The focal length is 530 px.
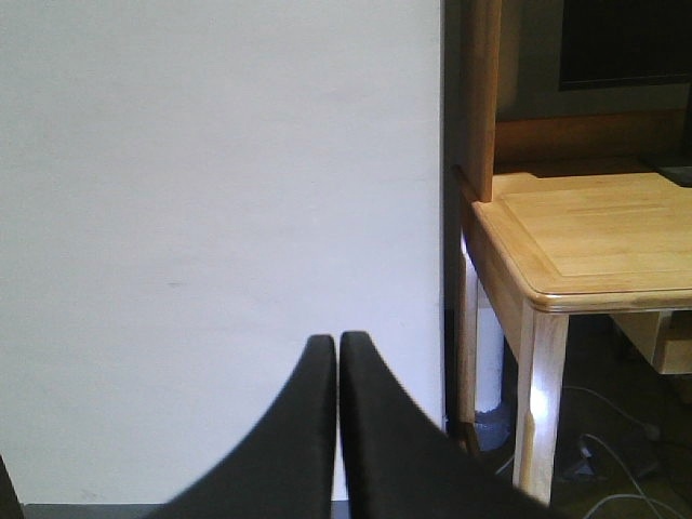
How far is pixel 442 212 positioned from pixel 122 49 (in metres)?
0.527

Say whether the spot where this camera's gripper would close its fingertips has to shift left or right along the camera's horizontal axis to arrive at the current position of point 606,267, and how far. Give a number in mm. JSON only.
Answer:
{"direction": "right", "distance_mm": 306}

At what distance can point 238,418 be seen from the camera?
102.2 cm

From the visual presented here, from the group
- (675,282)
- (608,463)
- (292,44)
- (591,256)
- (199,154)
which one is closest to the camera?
(675,282)

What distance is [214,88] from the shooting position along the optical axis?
30.97 inches

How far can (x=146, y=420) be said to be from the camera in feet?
3.379

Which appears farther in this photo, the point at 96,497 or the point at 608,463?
the point at 608,463

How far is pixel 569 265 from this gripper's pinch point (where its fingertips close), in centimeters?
57.6

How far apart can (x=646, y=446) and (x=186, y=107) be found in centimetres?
126.3

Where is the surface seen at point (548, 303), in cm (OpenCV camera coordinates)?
(22.5, 7.1, 57.2)

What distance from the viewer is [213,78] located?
30.78 inches

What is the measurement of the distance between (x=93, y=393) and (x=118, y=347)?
0.120 m

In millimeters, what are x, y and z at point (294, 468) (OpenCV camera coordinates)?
(-5, 30, 69)

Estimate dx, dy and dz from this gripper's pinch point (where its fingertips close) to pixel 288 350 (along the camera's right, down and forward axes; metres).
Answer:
(-0.085, 0.174, 0.837)

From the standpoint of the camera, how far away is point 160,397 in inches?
39.65

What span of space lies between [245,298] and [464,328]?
1.544ft

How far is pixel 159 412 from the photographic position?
3.351ft

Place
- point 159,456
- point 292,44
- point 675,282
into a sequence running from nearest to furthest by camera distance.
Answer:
point 675,282
point 292,44
point 159,456

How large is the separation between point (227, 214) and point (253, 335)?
22.9cm

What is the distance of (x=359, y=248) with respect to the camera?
875mm

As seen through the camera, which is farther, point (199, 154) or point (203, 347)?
point (203, 347)

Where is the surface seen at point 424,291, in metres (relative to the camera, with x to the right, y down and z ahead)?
(0.148, 0.093, 0.900)

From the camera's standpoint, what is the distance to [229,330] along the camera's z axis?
944mm

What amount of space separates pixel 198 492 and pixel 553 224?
74.9 cm

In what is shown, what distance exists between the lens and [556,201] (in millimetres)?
819

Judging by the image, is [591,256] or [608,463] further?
[608,463]

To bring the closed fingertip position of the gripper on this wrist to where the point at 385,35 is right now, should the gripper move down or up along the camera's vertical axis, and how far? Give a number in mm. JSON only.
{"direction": "up", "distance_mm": 309}
